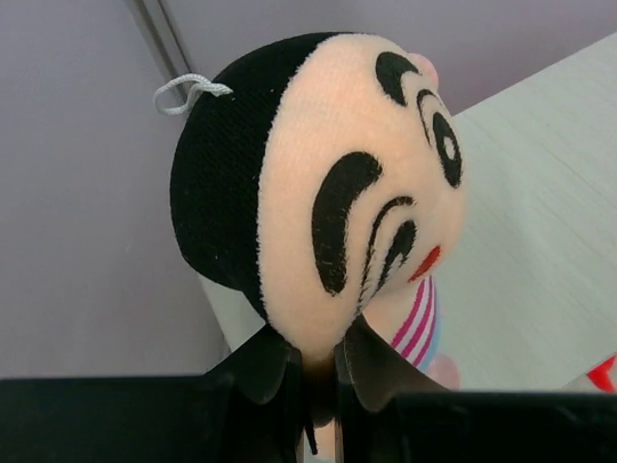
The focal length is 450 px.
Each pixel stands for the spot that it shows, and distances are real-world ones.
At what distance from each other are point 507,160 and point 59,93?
0.354 m

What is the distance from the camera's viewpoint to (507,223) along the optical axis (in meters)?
0.296

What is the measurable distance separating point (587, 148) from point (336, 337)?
0.308m

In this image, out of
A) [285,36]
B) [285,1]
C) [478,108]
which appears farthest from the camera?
[285,36]

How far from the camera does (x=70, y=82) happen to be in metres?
0.377

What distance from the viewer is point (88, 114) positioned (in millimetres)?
400

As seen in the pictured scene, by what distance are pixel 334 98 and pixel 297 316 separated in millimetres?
47

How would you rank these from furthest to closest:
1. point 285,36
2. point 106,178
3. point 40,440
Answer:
1. point 285,36
2. point 106,178
3. point 40,440

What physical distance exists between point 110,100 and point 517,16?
443 mm

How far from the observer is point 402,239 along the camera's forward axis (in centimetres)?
11.0

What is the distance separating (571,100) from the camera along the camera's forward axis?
0.345m

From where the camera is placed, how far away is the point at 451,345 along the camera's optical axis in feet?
0.847

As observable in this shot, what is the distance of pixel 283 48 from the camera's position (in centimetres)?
10.2

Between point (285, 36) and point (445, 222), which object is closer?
point (445, 222)

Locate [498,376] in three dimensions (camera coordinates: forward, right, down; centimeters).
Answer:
(24.5, 10.7, 8.1)

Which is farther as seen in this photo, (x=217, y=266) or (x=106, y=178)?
(x=106, y=178)

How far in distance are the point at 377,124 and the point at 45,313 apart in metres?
0.328

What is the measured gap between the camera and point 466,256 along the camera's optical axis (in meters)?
0.287

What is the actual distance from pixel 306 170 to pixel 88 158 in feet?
1.200

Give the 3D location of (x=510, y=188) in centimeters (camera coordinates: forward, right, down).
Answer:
(31.1, 14.2, -3.0)

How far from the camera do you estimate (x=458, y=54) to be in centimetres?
53.8

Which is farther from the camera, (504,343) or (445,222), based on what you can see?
(504,343)

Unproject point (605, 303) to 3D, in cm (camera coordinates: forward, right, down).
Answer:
(25.7, 17.6, 4.3)
